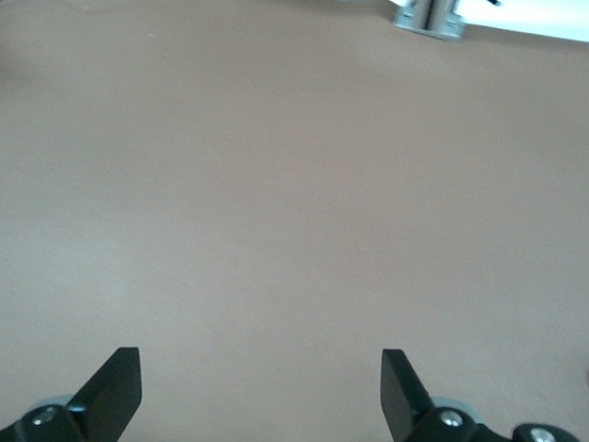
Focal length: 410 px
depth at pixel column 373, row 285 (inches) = 15.1
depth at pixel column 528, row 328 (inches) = 14.0
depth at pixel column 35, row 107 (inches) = 20.6
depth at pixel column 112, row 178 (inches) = 18.2
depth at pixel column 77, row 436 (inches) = 3.7
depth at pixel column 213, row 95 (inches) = 20.0
